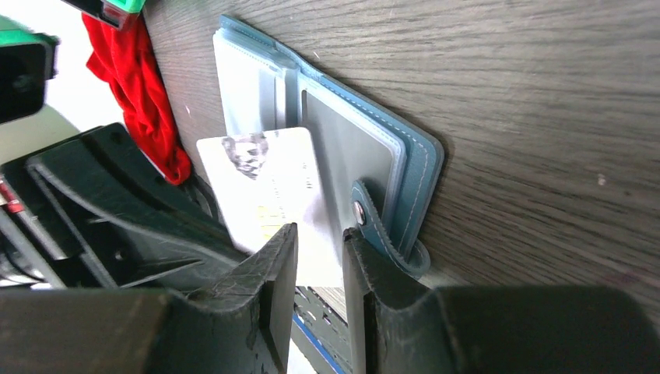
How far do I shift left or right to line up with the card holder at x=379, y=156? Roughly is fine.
2cm to the right
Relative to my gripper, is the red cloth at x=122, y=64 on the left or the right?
left
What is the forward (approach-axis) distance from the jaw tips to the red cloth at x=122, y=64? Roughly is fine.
about 30cm
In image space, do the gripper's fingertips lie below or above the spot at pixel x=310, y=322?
above
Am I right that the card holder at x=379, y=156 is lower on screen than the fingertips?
no
